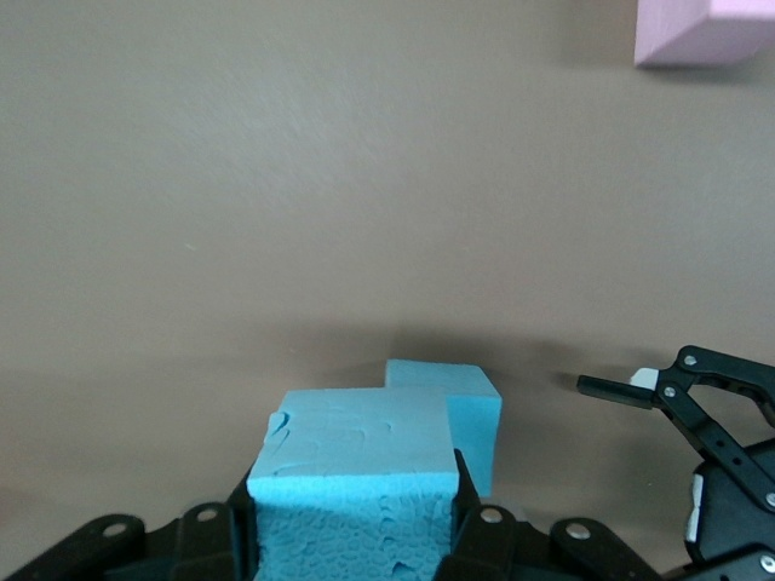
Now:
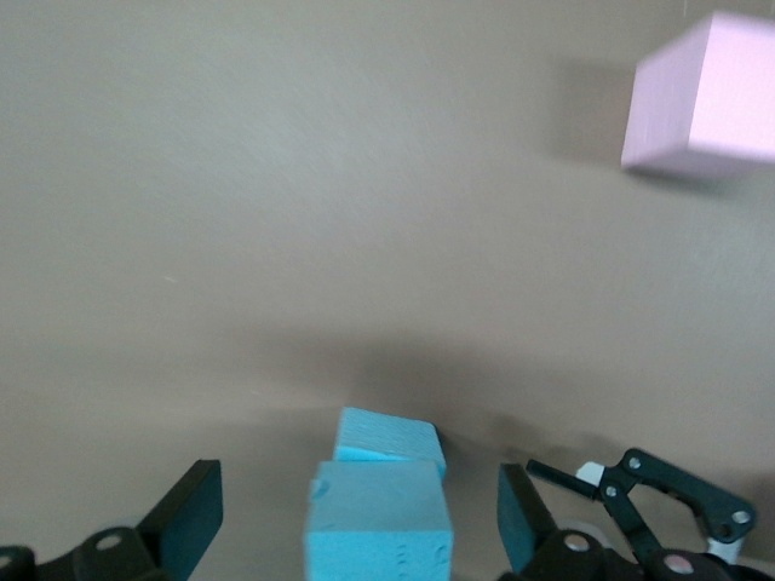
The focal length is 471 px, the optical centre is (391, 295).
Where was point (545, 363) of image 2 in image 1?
[581, 280]
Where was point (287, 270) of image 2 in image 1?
[306, 219]
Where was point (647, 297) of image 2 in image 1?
[678, 197]
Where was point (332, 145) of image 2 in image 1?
[334, 83]
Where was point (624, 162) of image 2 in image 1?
[638, 58]
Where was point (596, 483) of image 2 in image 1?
[652, 387]
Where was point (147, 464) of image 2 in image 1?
[193, 435]
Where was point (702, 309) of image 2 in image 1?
[738, 202]
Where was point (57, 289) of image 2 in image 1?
[79, 270]
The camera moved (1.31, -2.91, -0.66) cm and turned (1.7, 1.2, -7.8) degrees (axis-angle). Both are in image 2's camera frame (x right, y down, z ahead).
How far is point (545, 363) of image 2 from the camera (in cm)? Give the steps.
Match in image 1: (581, 280)
Lens distortion: small
Without the rotation = (581, 280) rotated by (-1.7, -1.2, 7.8) degrees = (569, 319)
Parallax in y = 319 - 363 = -44 px
Pixels from centre = 319 - 295 = 24 px
Depth = (focal length * move down - pixels from centre * move ahead) / parallax = (471 * (-2.91) - 24 * (-0.66)) / (-44) = (-1370.61 - (-15.84)) / (-44) = -1354.77 / (-44) = 30.8 cm
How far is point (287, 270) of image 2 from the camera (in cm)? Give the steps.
Match in image 1: (306, 219)
Lens distortion: small
Without the rotation = (306, 219) rotated by (-1.7, -1.2, 7.8) degrees = (306, 222)
Parallax in y = 222 - 270 = -48 px
Pixels from centre = 222 - 295 = -73 px
Depth = (focal length * move down - pixels from centre * move ahead) / parallax = (471 * (-2.91) - (-73) * (-0.66)) / (-48) = (-1370.61 - 48.18) / (-48) = -1418.79 / (-48) = 29.6 cm
